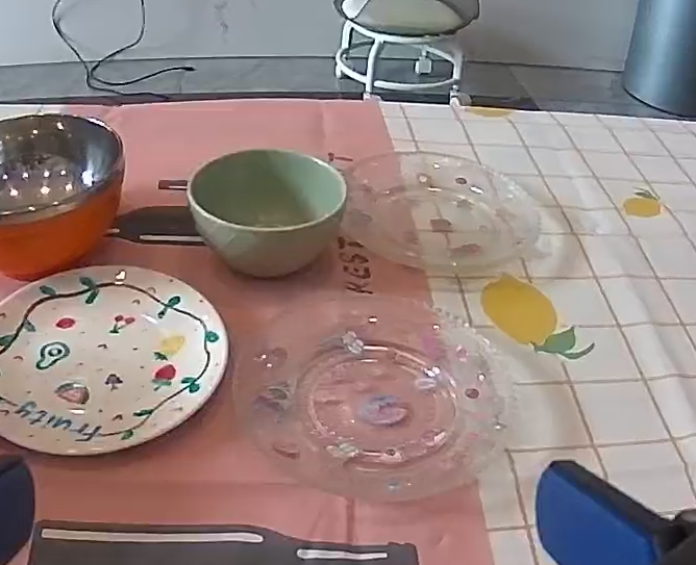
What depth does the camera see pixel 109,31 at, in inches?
Approximately 65.5 in
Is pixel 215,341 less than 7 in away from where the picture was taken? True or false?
False
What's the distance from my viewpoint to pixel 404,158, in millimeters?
Approximately 593 mm
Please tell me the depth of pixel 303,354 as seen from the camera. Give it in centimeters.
Approximately 42.6 cm
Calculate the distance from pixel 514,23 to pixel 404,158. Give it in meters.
Approximately 1.329 m
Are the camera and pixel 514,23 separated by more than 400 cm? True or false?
False
